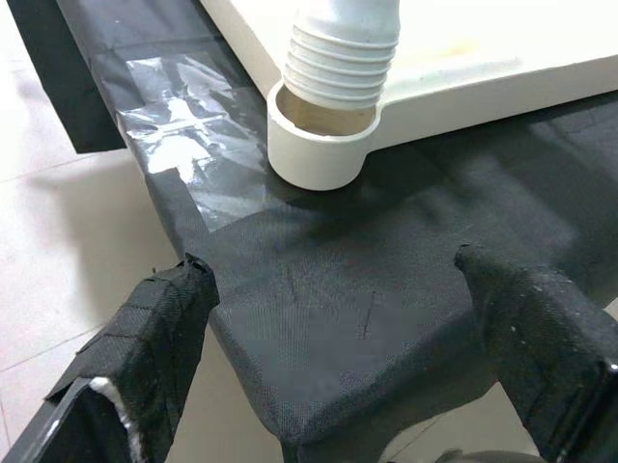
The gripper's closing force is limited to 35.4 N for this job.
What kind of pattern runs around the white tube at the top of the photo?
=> It has raised rings, or ridges, running around it.
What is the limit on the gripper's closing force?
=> 35.4 N
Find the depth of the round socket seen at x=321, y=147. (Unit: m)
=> 0.198
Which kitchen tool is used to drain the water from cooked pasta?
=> A colander
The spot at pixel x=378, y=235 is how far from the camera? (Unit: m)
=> 0.219
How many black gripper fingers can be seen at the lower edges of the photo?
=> There are two gripper fingers.
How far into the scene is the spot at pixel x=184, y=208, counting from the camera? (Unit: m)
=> 0.211
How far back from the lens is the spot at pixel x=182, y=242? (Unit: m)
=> 0.198
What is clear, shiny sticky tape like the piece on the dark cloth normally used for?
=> Sticking or holding things together
